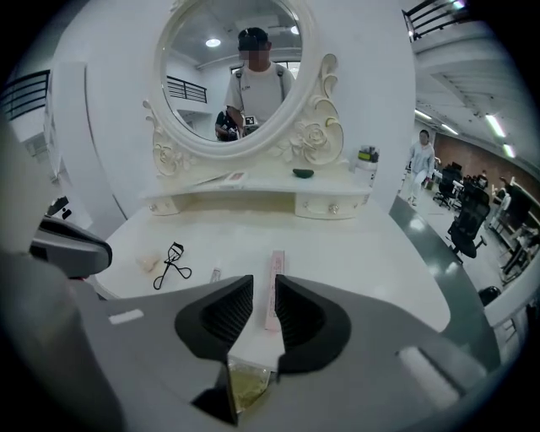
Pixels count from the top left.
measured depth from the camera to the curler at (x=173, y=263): 22.5 cm
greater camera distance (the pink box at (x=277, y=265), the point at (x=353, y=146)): the point at (x=353, y=146)
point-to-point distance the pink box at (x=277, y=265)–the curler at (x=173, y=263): 21.8 cm
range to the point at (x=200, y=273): 20.8 cm
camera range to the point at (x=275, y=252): 22.0 cm
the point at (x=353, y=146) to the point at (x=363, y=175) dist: 8.9 cm
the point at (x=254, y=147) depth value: 33.5 cm
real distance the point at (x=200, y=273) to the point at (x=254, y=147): 33.7 cm
